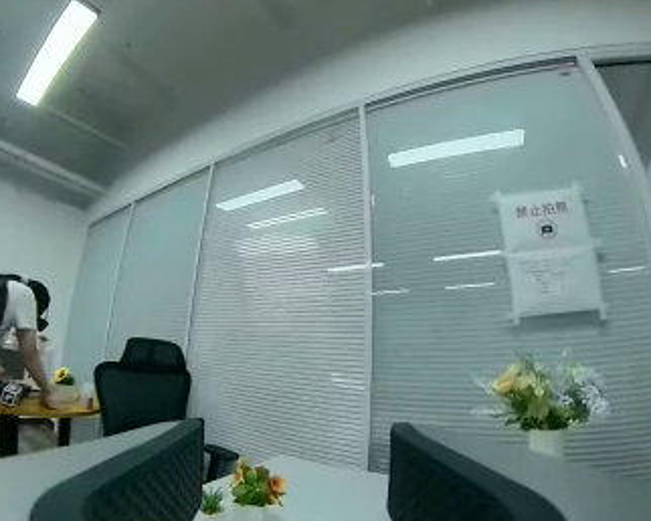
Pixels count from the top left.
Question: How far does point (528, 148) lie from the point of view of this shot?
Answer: Point (528, 148) sits about 3.6 feet away.

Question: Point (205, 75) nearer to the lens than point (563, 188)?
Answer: No

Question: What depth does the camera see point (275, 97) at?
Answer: It's roughly 6.1 feet from the lens.

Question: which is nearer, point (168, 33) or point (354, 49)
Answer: Closer: point (354, 49)

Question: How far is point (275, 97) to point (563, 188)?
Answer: Around 5.5 feet, point to point.

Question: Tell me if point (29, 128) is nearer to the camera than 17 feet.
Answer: Yes

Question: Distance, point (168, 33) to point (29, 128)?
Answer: It comes to 6.3 feet.

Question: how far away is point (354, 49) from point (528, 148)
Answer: ~3.9 feet

